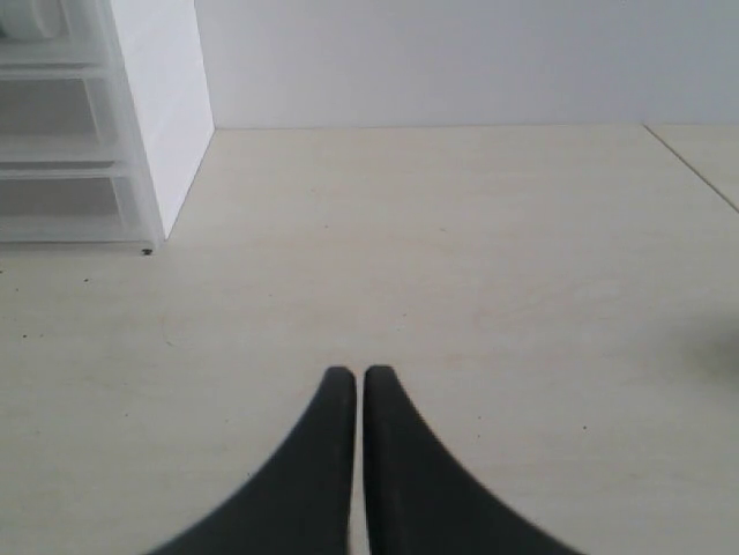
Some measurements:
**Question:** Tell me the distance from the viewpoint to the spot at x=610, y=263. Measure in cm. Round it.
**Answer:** 45 centimetres

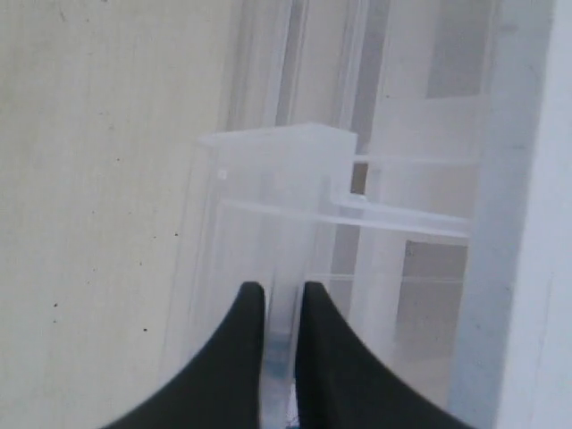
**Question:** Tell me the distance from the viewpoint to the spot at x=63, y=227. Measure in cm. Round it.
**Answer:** 28 centimetres

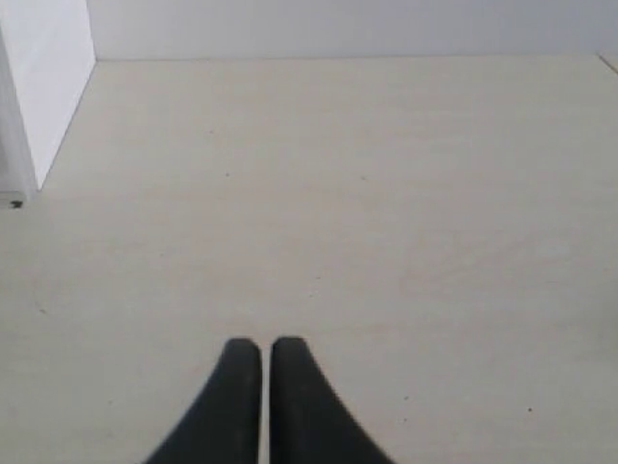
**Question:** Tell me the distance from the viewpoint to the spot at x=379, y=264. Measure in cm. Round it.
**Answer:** 42 centimetres

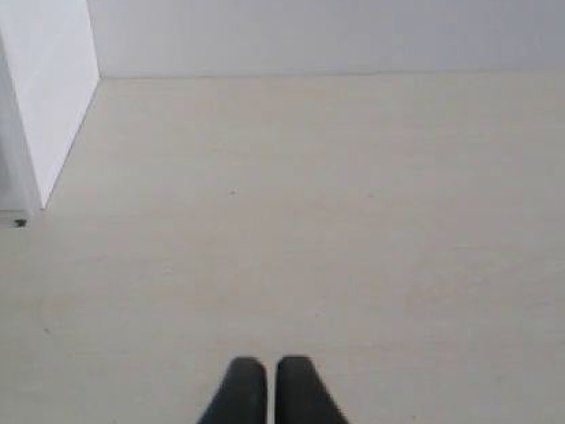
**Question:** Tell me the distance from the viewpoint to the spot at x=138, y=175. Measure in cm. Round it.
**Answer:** 52 centimetres

